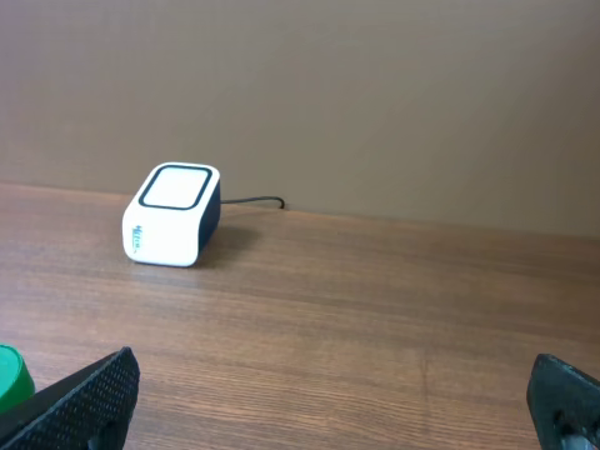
camera-to-spot at pixel (405, 96) distance (cm): 54.8
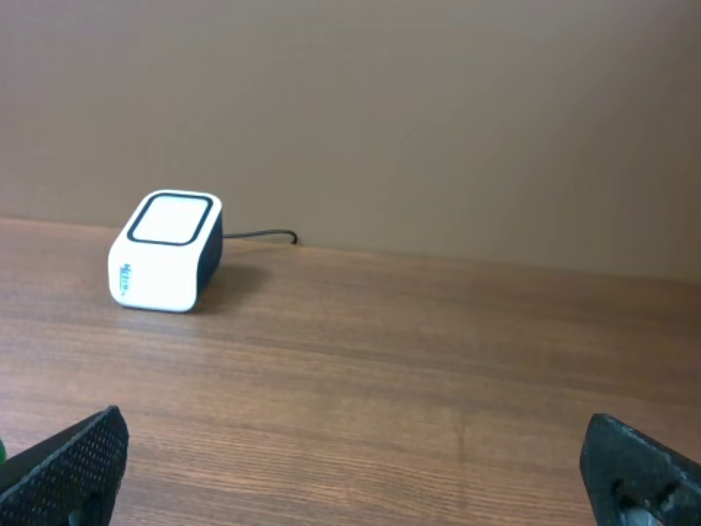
camera-to-spot at pixel (187, 254) distance (cm): 46.0
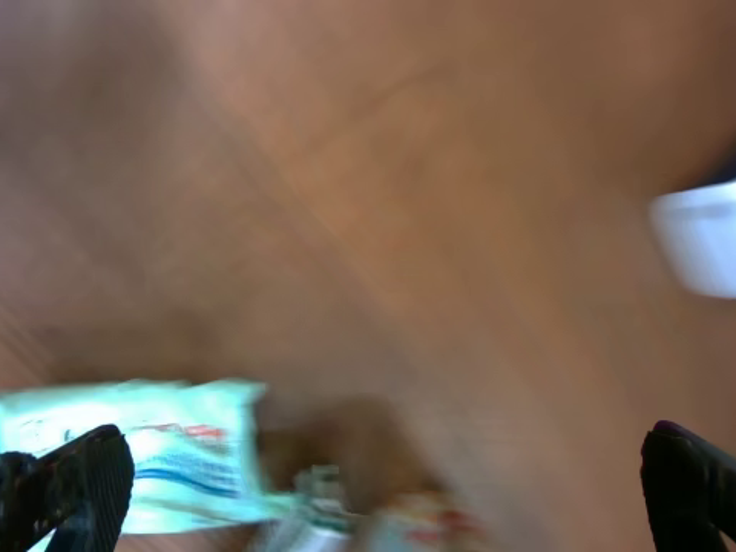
camera-to-spot at pixel (220, 281) distance (cm): 23.7
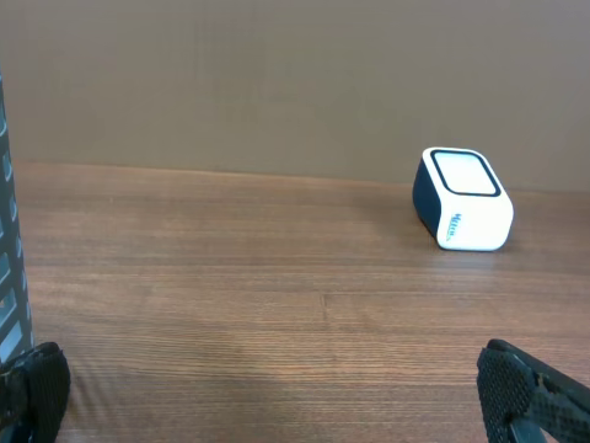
camera-to-spot at pixel (363, 161) distance (cm): 63.5
